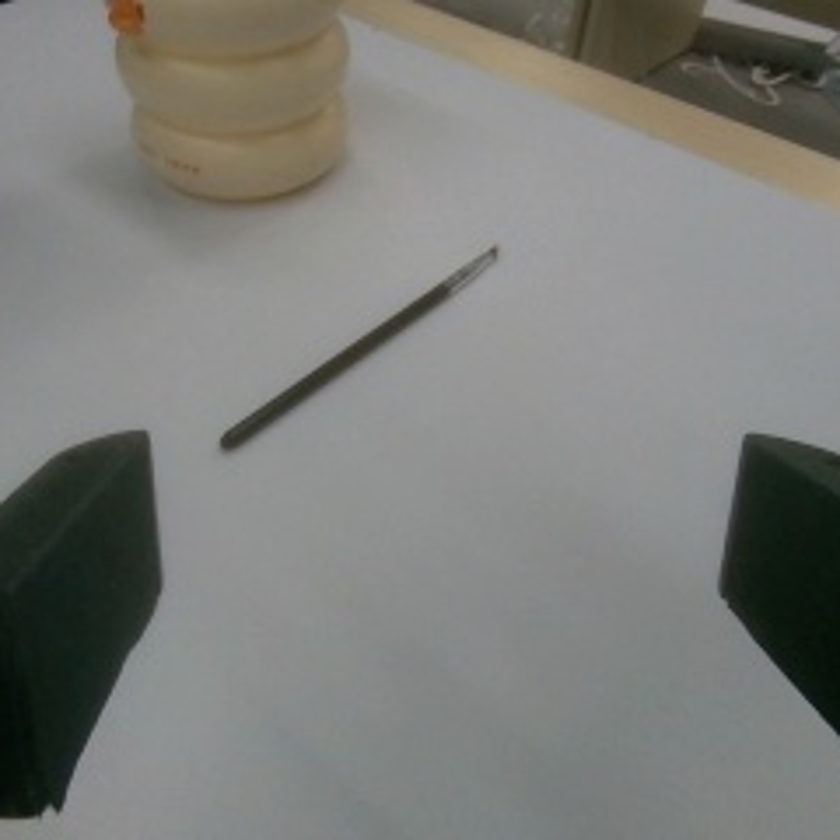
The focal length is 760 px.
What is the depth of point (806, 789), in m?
0.19
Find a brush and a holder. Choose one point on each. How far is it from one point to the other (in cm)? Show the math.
Brush: pixel (358, 351), depth ~ 28.6 cm
Holder: pixel (232, 96), depth ~ 31.5 cm
Offset in the image plane ~ 12.1 cm
Depth offset = 31.5 - 28.6 = 2.9 cm
Distance = sqrt(offset in the image plane**2 + depth offset**2) = sqrt(12.1**2 + 2.9**2) = 12.4 cm
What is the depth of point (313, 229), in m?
0.34
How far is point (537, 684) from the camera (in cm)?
20.7
